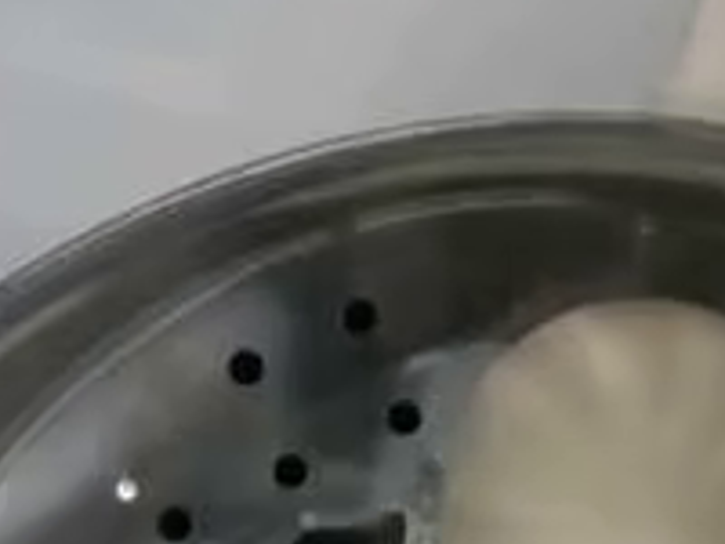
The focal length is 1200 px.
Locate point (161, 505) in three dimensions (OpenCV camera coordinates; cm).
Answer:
(-4.1, 5.0, 27.0)

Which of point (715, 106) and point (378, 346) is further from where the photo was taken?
point (715, 106)

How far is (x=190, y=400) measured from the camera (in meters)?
0.268

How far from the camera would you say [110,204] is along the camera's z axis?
410 millimetres

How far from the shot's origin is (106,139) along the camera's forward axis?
410 millimetres

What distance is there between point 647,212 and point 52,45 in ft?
0.775

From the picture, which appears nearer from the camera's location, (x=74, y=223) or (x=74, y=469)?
(x=74, y=469)

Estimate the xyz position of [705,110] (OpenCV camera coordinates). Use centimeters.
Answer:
(11.4, -5.4, 38.5)

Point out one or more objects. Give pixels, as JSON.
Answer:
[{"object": "small cream-white bun", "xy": [625, 476]}]

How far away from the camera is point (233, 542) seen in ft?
0.880

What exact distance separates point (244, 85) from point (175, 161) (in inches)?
1.32

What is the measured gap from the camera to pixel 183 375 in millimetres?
268

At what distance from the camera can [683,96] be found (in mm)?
386

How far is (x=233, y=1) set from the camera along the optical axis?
40.5 centimetres

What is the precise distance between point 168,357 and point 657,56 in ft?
0.665

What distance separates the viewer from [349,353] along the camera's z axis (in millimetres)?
263

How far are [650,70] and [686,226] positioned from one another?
15.1 centimetres
